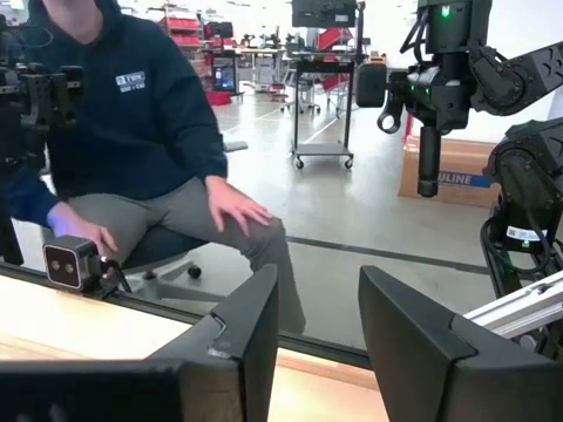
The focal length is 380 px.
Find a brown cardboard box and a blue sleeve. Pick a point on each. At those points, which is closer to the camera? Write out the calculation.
Brown cardboard box: at (465, 189), depth ~ 236.1 cm
Blue sleeve: at (29, 198), depth ~ 67.4 cm
Comparison: 67.4 < 236.1
Closer to the camera: blue sleeve
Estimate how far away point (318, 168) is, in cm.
291.1
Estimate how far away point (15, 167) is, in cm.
67.8
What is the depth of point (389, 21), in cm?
311.8
